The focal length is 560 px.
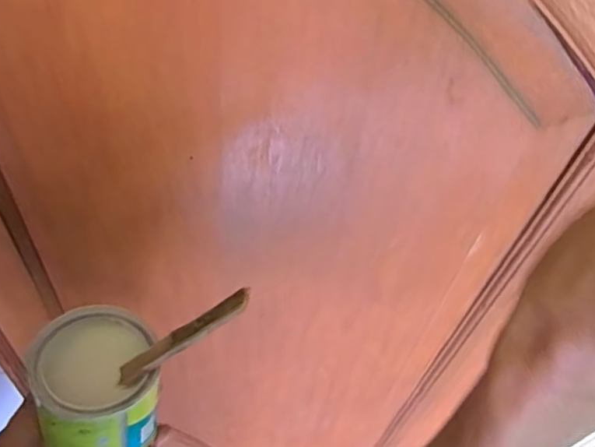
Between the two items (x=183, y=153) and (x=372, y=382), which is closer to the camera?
(x=183, y=153)

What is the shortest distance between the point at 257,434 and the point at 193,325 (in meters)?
0.62

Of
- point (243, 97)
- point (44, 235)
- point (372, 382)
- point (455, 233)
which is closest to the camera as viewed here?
point (243, 97)

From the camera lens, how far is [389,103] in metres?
0.40

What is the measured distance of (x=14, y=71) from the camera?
0.40 metres

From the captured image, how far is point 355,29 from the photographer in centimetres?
35.4

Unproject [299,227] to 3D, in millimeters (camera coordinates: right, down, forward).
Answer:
(1, 3, 515)

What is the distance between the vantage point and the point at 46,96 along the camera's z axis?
0.42 metres

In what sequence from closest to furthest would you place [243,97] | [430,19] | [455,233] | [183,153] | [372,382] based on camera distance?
[430,19]
[243,97]
[183,153]
[455,233]
[372,382]

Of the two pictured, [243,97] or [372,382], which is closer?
[243,97]

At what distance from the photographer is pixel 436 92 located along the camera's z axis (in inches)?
15.46

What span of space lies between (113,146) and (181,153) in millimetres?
55

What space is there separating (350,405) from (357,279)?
12.55 inches

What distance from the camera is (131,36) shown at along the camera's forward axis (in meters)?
0.37

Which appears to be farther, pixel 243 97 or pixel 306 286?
pixel 306 286

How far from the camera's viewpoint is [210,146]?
440 millimetres

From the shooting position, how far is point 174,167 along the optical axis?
1.491ft

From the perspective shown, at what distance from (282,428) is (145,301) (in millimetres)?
457

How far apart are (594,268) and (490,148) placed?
257 mm

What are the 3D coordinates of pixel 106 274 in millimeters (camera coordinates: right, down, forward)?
(-206, 55, 591)

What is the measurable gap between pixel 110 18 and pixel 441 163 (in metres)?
0.26

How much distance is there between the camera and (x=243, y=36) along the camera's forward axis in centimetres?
36.2

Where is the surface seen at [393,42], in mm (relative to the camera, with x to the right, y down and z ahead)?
(62, -117, 361)
